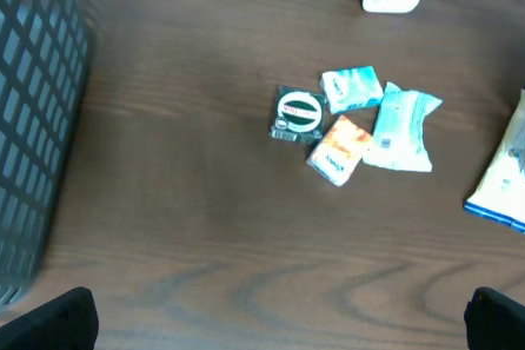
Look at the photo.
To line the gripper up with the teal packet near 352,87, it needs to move 95 mm to the right.
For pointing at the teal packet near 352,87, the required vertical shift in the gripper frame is down.
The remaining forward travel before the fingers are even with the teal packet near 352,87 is 424 mm.
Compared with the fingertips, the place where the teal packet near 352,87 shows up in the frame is higher.
